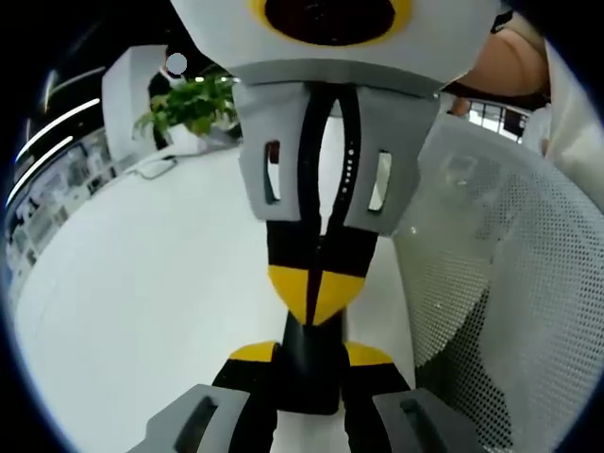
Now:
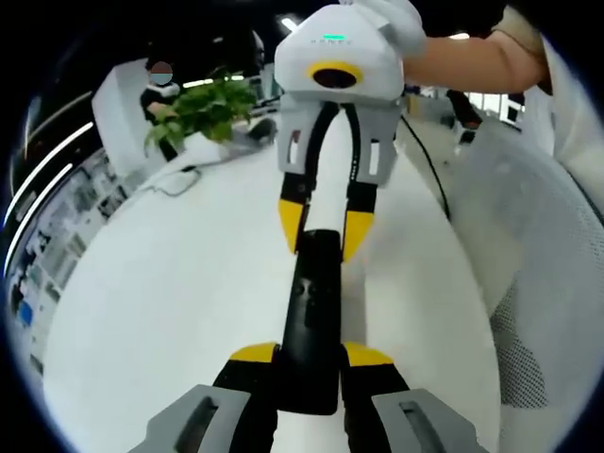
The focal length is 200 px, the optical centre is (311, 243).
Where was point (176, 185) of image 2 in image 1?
[154, 170]
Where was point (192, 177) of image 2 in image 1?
[169, 165]
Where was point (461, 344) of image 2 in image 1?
hidden
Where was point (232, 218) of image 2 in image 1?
[183, 199]
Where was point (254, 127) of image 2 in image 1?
[234, 126]
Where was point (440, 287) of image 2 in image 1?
hidden
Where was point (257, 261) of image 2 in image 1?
[184, 233]
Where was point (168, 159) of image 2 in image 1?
[158, 148]
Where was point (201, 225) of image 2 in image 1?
[158, 203]
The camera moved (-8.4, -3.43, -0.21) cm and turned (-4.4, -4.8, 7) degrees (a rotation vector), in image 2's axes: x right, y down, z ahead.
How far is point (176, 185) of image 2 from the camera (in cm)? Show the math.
Same point in image 1: (154, 170)
Lens distortion: too large to triangulate
Depth ~ 53.2 cm
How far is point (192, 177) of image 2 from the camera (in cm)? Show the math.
Same point in image 1: (169, 165)
Lens distortion: too large to triangulate
Depth ~ 53.8 cm
